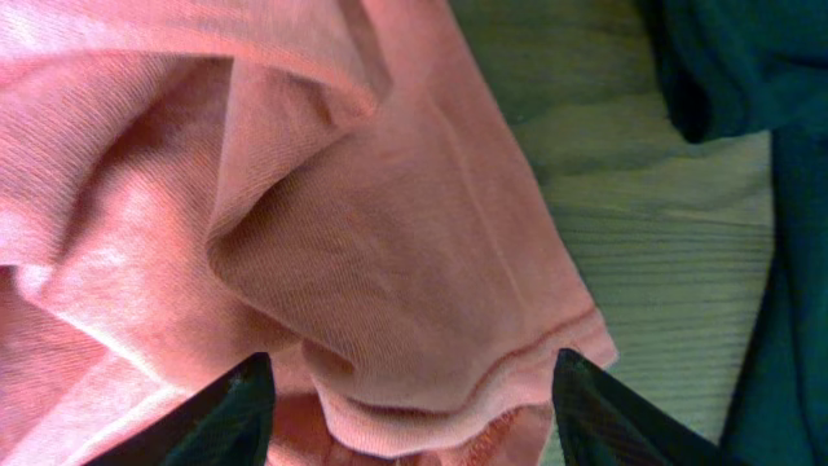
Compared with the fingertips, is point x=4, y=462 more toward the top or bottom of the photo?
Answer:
bottom
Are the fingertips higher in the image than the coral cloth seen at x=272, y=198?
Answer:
no
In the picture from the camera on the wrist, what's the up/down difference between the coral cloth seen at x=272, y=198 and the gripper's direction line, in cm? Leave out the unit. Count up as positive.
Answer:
3.4
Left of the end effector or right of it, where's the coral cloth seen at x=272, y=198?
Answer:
left
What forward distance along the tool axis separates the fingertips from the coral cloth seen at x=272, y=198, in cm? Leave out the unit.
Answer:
2.9
